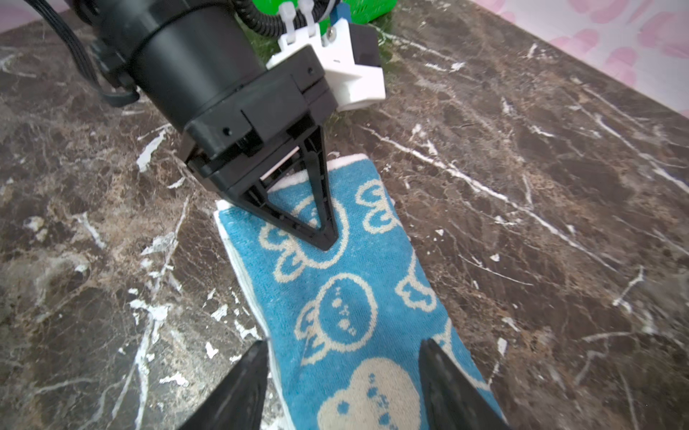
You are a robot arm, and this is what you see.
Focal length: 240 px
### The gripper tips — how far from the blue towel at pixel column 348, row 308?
8.5 centimeters

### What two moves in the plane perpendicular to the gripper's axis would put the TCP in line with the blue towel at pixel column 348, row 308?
right 0.6 centimeters, down 5.0 centimeters

